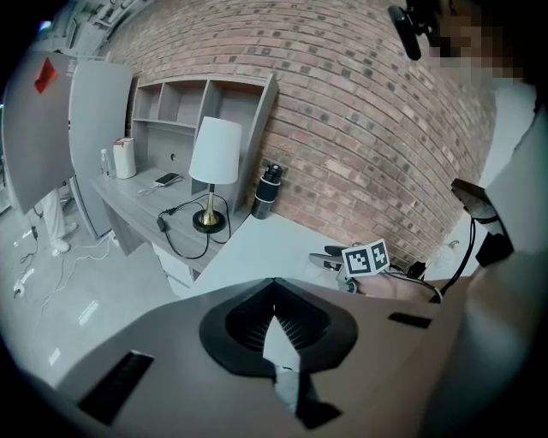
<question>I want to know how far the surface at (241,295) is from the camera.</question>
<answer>~7.5 cm</answer>
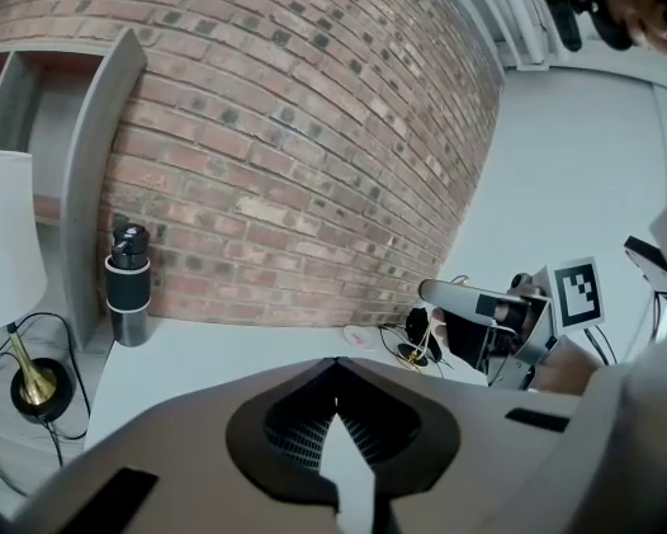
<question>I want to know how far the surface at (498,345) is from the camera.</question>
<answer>~16.3 cm</answer>
